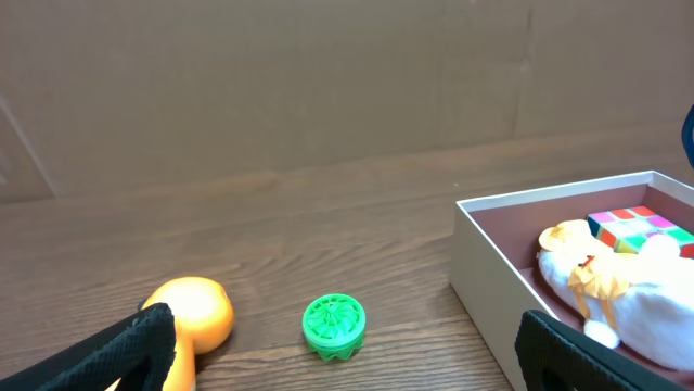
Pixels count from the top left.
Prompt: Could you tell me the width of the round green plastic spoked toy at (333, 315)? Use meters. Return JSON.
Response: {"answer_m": 0.049}

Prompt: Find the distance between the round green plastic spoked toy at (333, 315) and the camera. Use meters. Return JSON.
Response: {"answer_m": 0.287}

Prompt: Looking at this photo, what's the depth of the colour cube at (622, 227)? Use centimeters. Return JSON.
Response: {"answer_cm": 30.1}

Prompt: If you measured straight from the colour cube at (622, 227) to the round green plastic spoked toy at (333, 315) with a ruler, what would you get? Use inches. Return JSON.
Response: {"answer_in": 10.2}

